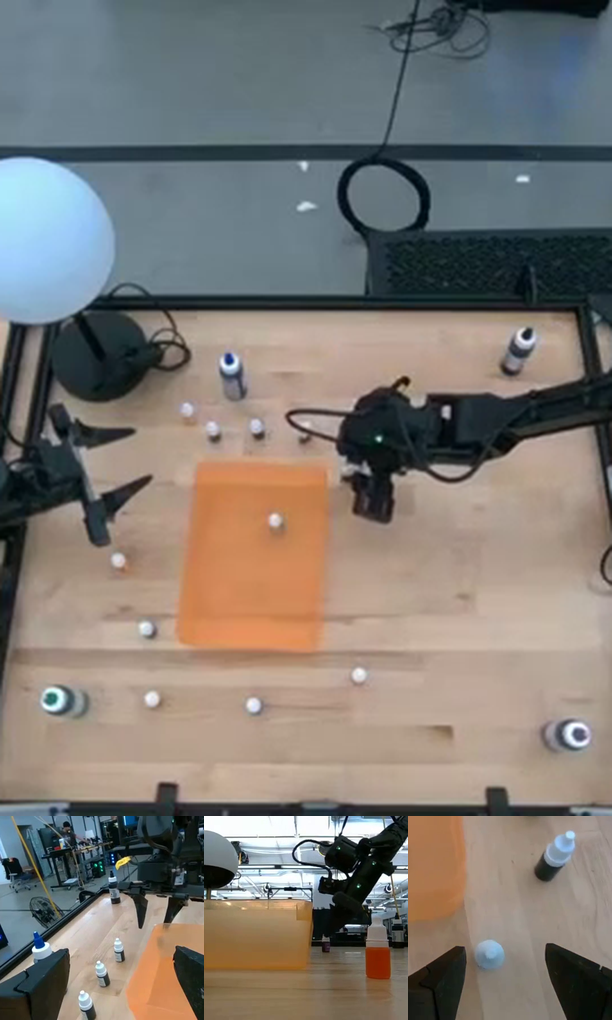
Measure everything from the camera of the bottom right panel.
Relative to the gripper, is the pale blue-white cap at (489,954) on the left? Yep.
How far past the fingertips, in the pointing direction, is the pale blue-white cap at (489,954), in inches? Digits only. 0.5
